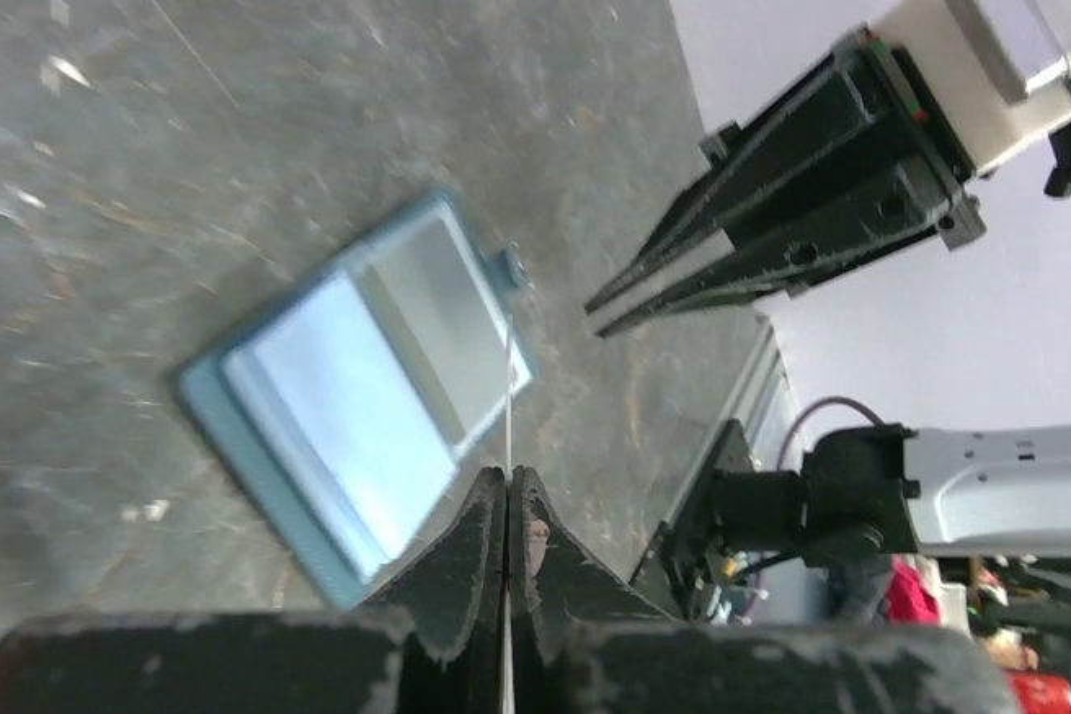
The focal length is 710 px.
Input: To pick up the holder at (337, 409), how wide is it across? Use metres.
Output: roughly 0.101 metres
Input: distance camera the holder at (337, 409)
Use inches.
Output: Estimated at 9.9 inches.
